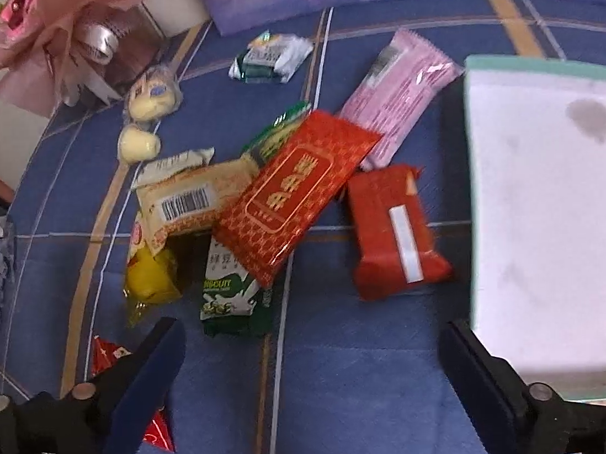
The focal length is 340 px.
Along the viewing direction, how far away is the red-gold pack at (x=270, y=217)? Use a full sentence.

The estimated depth of the red-gold pack at (x=270, y=217) from the camera is 0.203 m.

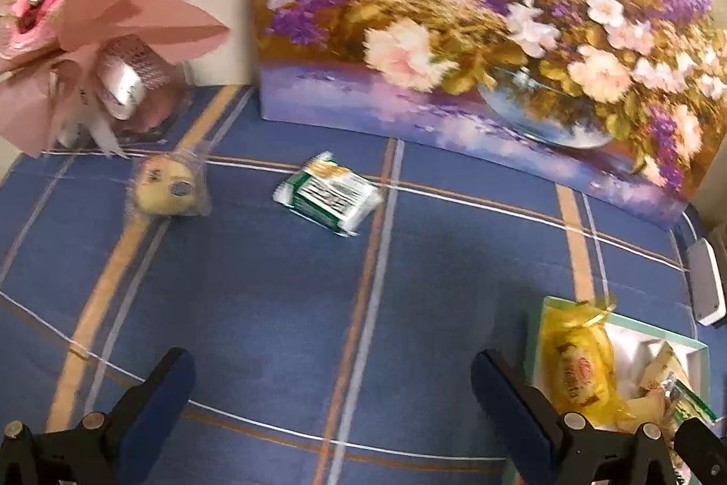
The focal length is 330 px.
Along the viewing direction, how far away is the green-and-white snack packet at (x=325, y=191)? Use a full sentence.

The estimated depth of the green-and-white snack packet at (x=325, y=191) from the camera is 0.263 m.

